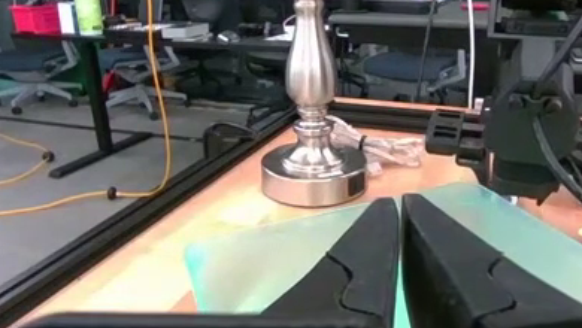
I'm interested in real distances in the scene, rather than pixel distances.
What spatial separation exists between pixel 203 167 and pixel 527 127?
1.281 ft

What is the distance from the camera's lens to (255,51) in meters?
2.069

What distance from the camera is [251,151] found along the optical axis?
2.203 feet

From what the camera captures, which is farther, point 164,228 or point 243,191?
point 243,191

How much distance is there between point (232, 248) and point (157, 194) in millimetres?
216

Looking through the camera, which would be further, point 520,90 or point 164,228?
point 164,228

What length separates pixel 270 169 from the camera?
55.9cm

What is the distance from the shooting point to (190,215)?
52.3 cm

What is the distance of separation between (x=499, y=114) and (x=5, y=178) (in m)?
2.536

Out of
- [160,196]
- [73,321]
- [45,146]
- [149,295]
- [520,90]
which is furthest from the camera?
[45,146]

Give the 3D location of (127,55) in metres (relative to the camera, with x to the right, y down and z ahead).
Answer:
(-1.077, -0.727, 3.348)

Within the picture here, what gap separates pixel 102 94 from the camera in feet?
8.136

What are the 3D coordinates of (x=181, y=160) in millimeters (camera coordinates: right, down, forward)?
(-535, -23, 2496)

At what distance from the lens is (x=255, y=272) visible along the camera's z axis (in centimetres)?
34.2

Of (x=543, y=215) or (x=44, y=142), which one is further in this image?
(x=44, y=142)

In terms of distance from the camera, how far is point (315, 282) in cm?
6.7

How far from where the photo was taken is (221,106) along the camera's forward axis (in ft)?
10.707

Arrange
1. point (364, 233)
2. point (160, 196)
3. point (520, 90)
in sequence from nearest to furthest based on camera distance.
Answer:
1. point (364, 233)
2. point (520, 90)
3. point (160, 196)

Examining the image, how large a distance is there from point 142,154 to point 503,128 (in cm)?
245.9

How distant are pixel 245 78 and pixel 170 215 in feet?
8.717

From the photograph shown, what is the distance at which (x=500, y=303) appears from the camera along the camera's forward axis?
0.190 ft

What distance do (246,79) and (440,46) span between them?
2171 mm

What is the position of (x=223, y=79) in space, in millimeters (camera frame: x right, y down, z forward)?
(-429, -547, 3176)
